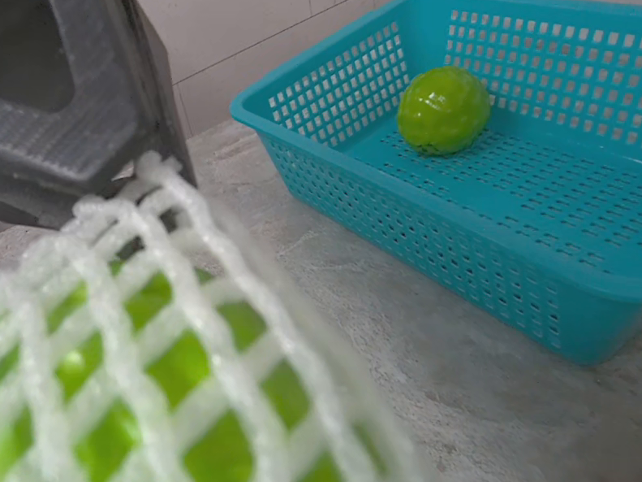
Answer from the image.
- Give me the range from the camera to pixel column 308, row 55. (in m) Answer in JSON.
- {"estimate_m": 0.560}
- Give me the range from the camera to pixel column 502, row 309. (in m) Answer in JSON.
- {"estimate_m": 0.427}
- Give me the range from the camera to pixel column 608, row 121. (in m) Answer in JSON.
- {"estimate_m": 0.550}
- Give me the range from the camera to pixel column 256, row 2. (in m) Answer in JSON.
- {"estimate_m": 0.729}
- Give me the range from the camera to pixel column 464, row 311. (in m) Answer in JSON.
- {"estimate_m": 0.458}
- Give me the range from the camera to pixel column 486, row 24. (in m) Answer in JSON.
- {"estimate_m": 0.585}
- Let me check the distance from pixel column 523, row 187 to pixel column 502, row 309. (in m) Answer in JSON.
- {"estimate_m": 0.153}
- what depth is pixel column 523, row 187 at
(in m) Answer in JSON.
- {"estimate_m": 0.545}
